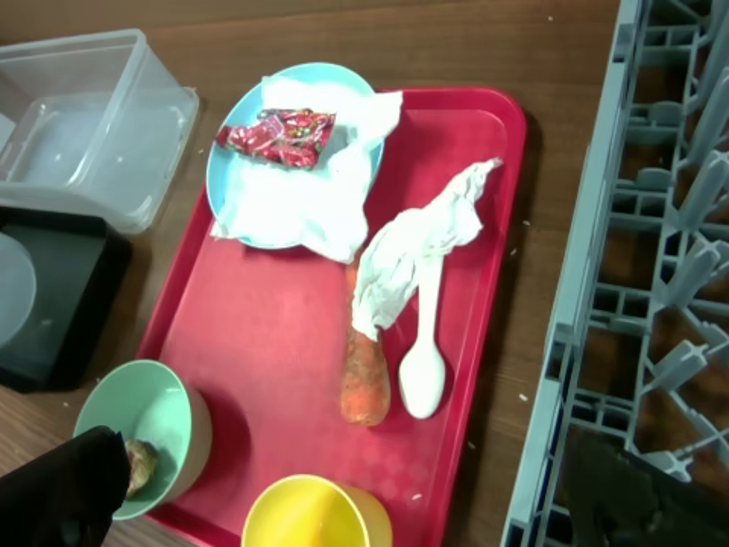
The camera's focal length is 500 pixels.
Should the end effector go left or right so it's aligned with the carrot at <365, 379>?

Confirmed: right.

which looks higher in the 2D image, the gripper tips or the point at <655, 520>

The gripper tips are higher in the 2D image.

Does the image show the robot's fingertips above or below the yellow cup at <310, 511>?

In the image, the robot's fingertips are above the yellow cup at <310, 511>.

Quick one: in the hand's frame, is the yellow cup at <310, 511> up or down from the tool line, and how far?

For the arm to point straight at the yellow cup at <310, 511>, its up/down shift in the gripper's own frame is 19.3 centimeters down.

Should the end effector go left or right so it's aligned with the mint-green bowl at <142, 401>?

Confirmed: left.

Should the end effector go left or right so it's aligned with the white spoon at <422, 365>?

Confirmed: right.

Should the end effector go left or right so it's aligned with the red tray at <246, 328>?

Confirmed: left.

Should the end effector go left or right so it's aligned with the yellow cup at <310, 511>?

Confirmed: left.

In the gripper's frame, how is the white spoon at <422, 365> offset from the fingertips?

The hand-frame displacement from the fingertips to the white spoon at <422, 365> is 5.7 centimeters right, 13.8 centimeters down and 22.4 centimeters forward.

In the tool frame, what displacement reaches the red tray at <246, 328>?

The TCP reaches the red tray at <246, 328> after a tool-frame translation of 8.5 centimeters left, 15.4 centimeters down and 30.0 centimeters forward.

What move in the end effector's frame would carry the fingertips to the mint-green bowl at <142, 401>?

You'd move 17.7 centimeters left, 21.1 centimeters down and 27.2 centimeters forward.

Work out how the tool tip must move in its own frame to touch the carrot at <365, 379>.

Using the gripper's own axes, the move from the fingertips to the carrot at <365, 379> is 1.5 centimeters right, 13.7 centimeters down and 20.8 centimeters forward.

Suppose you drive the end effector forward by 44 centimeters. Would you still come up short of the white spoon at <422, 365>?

No

